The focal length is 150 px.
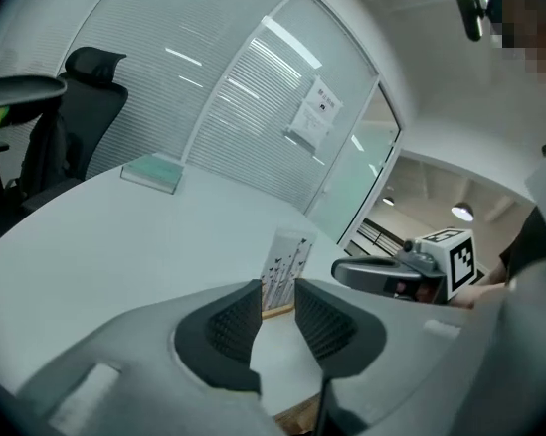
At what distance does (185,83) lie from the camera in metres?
0.590

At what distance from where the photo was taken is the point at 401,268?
0.146 meters

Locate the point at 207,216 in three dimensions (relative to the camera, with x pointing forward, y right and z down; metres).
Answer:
(0.418, -0.190, -0.004)

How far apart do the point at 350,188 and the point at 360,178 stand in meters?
0.200

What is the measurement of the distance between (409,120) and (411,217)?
464.7 cm

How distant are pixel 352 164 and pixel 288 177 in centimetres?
86.1

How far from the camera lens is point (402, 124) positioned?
4.660 feet

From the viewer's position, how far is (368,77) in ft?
3.075

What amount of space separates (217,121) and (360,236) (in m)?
2.459

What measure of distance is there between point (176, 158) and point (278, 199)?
0.759 meters

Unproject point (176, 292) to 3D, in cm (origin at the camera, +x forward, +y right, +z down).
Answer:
(18.6, -13.8, 10.8)

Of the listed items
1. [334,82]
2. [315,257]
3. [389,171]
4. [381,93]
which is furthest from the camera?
[389,171]

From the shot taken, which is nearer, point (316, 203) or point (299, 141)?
point (299, 141)

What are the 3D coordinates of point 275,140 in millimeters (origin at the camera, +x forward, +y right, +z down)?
(964, 17, -540)

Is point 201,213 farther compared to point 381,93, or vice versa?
point 381,93

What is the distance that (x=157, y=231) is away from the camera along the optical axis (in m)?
0.260

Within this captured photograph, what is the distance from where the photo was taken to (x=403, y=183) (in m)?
4.069

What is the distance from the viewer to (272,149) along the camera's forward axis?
3.229 ft

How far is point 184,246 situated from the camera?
27.1 cm

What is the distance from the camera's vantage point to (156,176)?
38.2 cm

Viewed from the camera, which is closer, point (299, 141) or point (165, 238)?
point (165, 238)

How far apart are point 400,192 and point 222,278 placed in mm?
6419

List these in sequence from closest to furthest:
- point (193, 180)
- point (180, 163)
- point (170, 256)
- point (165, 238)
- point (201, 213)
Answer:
point (170, 256) < point (165, 238) < point (201, 213) < point (193, 180) < point (180, 163)
